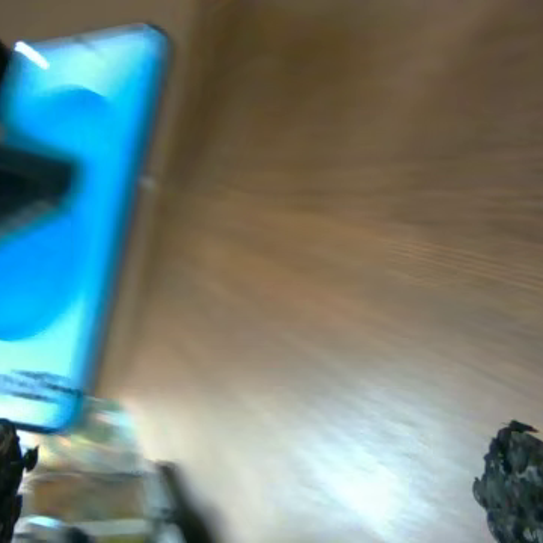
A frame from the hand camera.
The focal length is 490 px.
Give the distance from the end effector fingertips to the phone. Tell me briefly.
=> Straight-line range from the fingertips to the phone: 11.2 cm.
